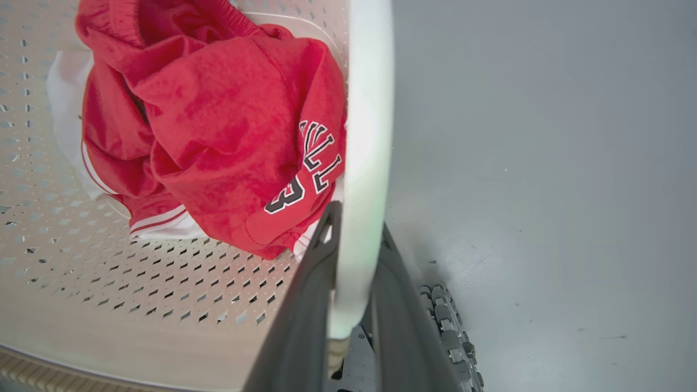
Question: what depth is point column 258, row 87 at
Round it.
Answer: Roughly 17 cm from the viewpoint.

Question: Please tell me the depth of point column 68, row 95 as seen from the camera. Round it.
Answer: Point column 68, row 95 sits about 20 cm away.

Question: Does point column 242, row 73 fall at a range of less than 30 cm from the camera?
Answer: Yes.

